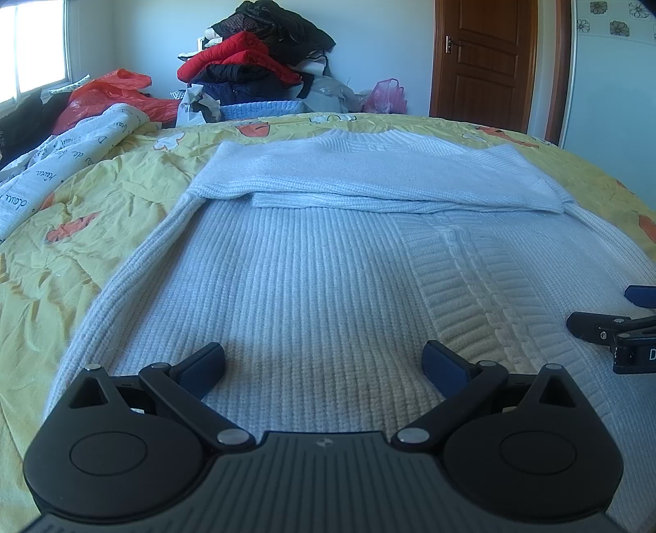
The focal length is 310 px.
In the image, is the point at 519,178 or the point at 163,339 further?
the point at 519,178

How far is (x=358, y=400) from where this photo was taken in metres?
0.125

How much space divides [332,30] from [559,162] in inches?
81.12

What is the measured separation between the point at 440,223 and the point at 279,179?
0.463 ft

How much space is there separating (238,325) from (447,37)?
2535mm

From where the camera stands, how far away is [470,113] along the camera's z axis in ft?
6.650

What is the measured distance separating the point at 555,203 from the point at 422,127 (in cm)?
33.4

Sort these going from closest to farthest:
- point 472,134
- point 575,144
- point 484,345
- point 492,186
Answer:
point 484,345 → point 492,186 → point 472,134 → point 575,144

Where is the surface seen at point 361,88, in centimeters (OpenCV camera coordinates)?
(27.2, -137.1, 199.1)

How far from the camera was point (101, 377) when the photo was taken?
7.4 cm

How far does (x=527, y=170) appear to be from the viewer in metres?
0.328

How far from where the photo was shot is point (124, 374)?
0.416ft

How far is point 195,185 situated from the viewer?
0.258m

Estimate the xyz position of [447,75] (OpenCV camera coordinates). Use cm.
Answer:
(93.6, -150.4, 186.6)

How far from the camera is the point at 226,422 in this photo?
66 mm

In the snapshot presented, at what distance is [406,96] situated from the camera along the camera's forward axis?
2020 mm

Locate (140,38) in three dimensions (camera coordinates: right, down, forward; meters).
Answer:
(-1.556, -1.983, 1.670)

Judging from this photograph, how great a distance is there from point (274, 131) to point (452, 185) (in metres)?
0.342

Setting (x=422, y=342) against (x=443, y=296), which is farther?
(x=443, y=296)

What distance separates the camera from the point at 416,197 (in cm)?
25.5

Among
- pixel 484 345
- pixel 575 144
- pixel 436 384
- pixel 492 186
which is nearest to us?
pixel 436 384

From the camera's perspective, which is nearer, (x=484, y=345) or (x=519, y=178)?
(x=484, y=345)

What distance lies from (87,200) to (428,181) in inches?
16.98
